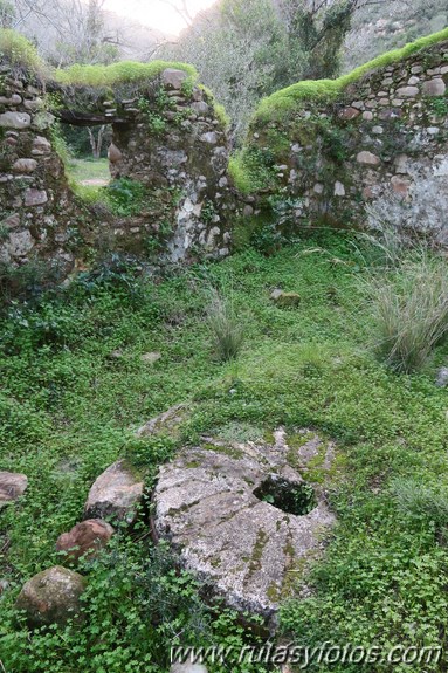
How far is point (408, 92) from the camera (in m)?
6.79
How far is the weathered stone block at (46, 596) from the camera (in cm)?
209.2
